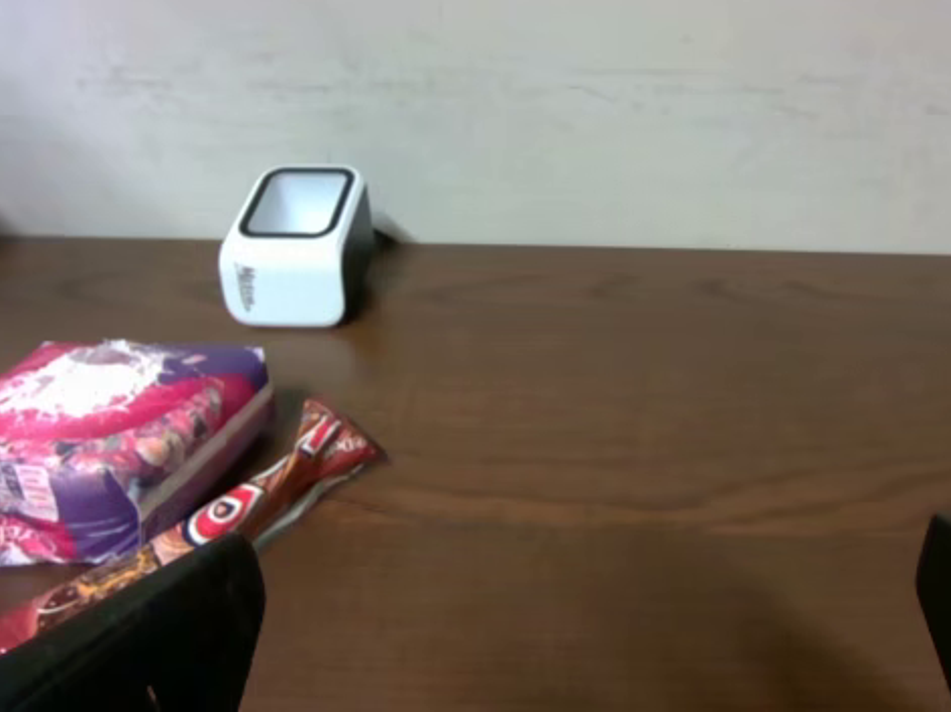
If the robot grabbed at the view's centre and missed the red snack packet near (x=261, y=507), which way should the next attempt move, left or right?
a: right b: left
b: left
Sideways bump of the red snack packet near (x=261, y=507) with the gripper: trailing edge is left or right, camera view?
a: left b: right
b: right
